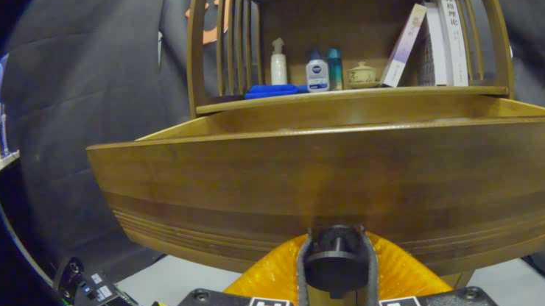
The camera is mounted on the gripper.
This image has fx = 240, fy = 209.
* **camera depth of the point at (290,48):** 677 mm
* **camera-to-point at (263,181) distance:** 138 mm
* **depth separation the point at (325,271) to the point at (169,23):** 989 mm
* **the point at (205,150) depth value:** 143 mm
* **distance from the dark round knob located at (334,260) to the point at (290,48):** 723 mm
